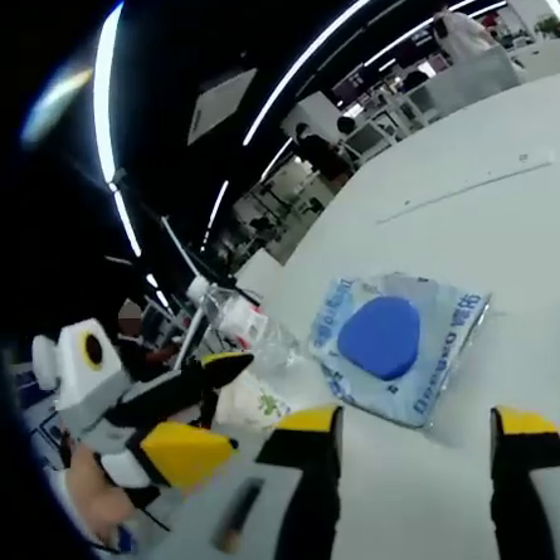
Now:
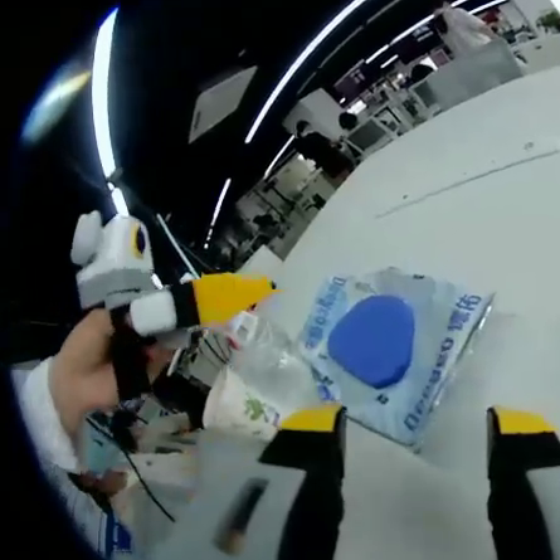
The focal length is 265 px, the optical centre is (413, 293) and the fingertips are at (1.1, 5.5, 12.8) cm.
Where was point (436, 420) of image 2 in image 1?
[443, 405]
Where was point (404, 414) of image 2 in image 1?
[413, 401]
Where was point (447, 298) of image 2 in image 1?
[450, 299]
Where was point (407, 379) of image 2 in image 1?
[414, 370]
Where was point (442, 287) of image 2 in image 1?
[445, 289]
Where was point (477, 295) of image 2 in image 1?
[477, 294]
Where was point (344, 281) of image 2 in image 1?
[350, 283]
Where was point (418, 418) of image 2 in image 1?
[426, 402]
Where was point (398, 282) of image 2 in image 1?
[403, 285]
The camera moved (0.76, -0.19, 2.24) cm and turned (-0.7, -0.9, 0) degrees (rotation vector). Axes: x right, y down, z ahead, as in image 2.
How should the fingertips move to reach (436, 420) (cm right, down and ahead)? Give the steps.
Match in image 1: (443, 405)
Lens distortion: too large to triangulate
Estimated depth ≈ 14.5 cm
Right of the camera ≈ 1.3 cm
Down from the camera ≈ 7.6 cm
Offset = (right, down, depth) - fingertips = (1.3, 7.6, 14.5) - (1.1, 5.5, 12.8) = (0.2, 2.1, 1.7) cm
Between the fingers? no
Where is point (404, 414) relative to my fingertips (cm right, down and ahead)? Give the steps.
Match in image 1: (413, 401)
Lens distortion: too large to triangulate
Estimated depth ≈ 14.7 cm
Right of the camera ≈ -0.6 cm
Down from the camera ≈ 7.3 cm
Offset = (right, down, depth) - fingertips = (-0.6, 7.3, 14.7) - (1.1, 5.5, 12.8) = (-1.7, 1.8, 1.9) cm
Between the fingers? no
